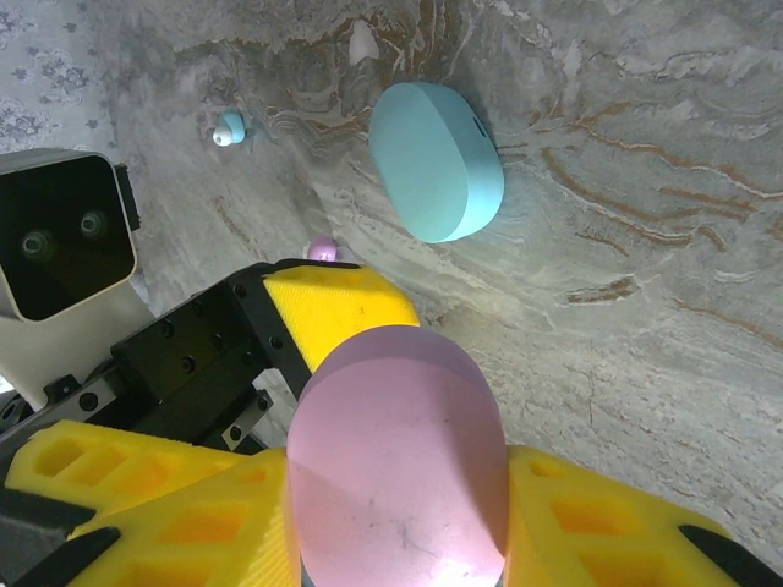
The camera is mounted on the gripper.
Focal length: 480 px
If the blue earbud at (228, 126) and the closed light blue case at (434, 159) were both measured, the longer would be the closed light blue case.
For the closed light blue case at (434, 159) to get to the blue earbud at (228, 126), it must be dragged across the image to the left.
Seen from the camera, the offset of the pink earbud at (322, 248) from the blue earbud at (228, 126) is 69 millimeters to the right, 84 millimeters down and 50 millimeters back.
In terms of distance from the viewer, the oval pink charging case at (398, 471) is, compared with the pink earbud at (322, 248), closer.
In this shot, the vertical image direction of the blue earbud at (228, 126) with respect to the oval pink charging case at (398, 471) is up.
In terms of distance from the viewer, the blue earbud at (228, 126) is, compared with the closed light blue case at (434, 159), farther.
The horizontal direction the blue earbud at (228, 126) must move in the image to reach the oval pink charging case at (398, 471) is right.
